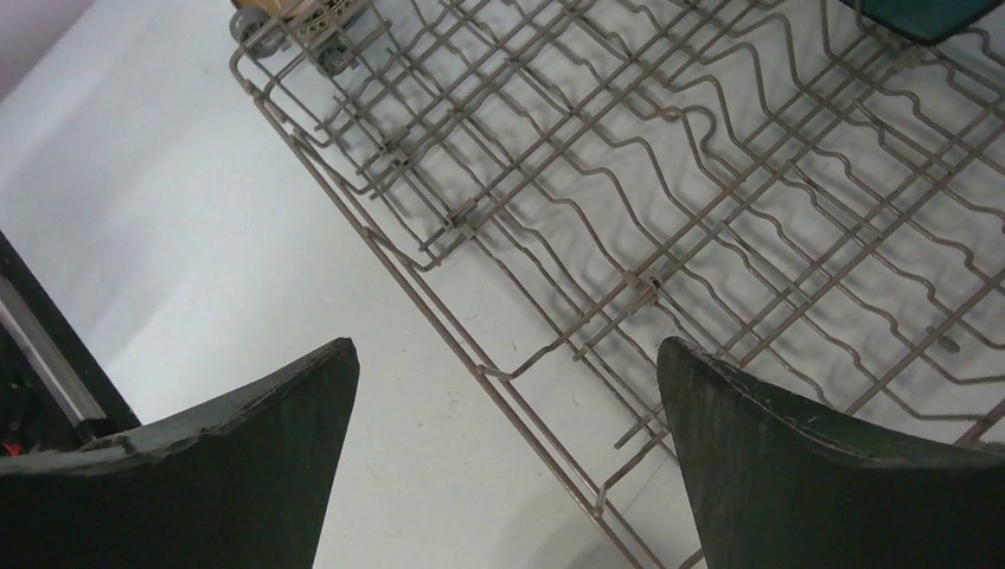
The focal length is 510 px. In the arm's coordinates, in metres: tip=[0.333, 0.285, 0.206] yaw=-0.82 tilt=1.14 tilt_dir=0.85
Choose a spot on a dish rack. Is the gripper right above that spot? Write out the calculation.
Dish rack: pixel (622, 172)
Where the gripper would land: (572, 382)
Error right in the image ≈ 0.041 m
Error up in the image ≈ 0.142 m
Image right, in the arm's axes = (cos(yaw), sin(yaw)) = (cos(-0.82), sin(-0.82)) = (0.682, -0.731)
Image up, in the arm's axes = (-sin(yaw), cos(yaw)) = (0.731, 0.682)
Move = error right × image right + error up × image up = 0.041 × (0.682, -0.731) + 0.142 × (0.731, 0.682) = (0.132, 0.067) m
Goal = tip + move = (0.333, 0.285) + (0.132, 0.067) = (0.465, 0.352) m
Length of the move = √(0.132² + 0.067²) = 0.148 m
Lined up (within 0.02 m)? 0.148 ≥ 0.02, so no
